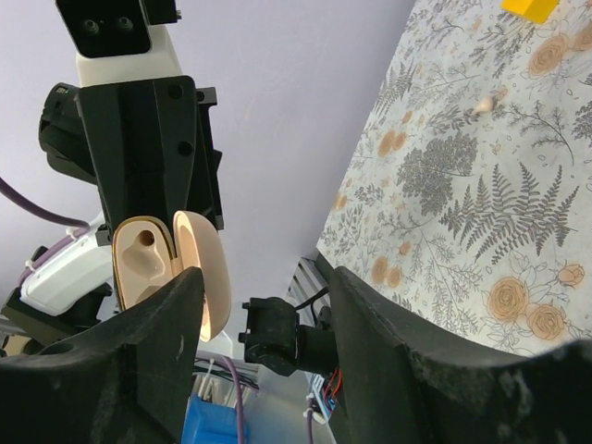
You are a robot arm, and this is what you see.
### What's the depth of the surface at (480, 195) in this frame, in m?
Roughly 0.422 meters.

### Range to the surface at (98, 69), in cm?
22.1 centimeters, roughly.

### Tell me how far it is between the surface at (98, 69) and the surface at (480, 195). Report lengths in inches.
My estimate is 14.5 inches.

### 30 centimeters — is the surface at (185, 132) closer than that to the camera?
yes

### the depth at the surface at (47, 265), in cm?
Looks like 42.0 centimeters.

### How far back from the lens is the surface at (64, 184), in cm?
About 71.0 centimeters.

